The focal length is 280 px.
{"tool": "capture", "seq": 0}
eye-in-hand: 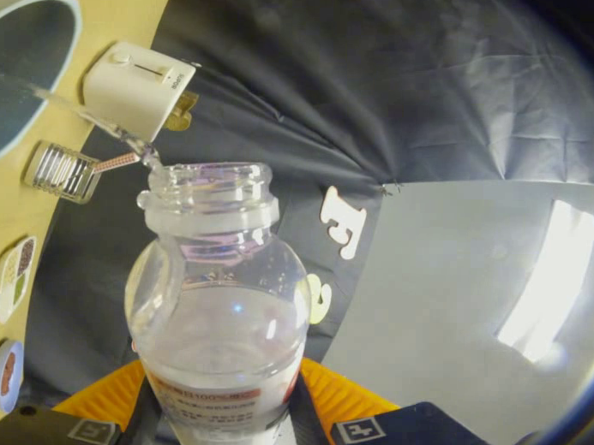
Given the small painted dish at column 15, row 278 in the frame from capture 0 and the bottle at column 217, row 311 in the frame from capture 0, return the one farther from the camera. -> small painted dish
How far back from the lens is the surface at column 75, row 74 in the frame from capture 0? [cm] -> 23.9
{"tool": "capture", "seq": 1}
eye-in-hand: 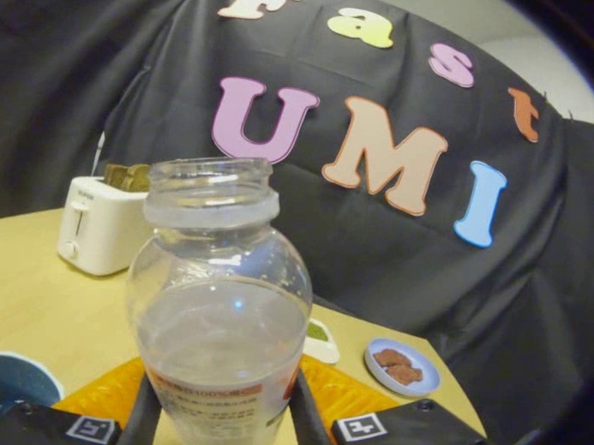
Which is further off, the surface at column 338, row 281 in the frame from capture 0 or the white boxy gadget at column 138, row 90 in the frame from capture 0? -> surface at column 338, row 281 in the frame from capture 0
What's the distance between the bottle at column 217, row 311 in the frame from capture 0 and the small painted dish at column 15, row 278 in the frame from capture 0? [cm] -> 43.4
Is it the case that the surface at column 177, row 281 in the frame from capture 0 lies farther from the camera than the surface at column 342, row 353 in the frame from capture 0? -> no
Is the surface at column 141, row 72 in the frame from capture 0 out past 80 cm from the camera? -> no
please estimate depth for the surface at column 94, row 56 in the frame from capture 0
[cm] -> 26.3
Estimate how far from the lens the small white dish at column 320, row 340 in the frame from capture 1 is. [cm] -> 44.9
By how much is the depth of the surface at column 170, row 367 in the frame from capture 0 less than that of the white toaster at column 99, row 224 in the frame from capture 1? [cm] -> 28.3
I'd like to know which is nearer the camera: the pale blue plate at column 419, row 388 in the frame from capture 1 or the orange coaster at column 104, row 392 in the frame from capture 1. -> orange coaster
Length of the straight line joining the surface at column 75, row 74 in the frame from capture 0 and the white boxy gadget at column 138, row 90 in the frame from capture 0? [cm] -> 10.2
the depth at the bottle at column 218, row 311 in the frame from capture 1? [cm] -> 7.4
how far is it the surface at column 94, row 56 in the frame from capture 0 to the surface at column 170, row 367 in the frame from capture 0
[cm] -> 46.2
